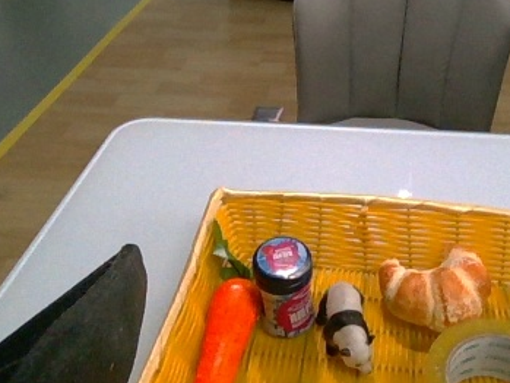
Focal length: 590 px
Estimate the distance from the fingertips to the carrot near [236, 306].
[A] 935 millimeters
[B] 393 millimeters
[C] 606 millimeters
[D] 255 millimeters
[B] 393 millimeters

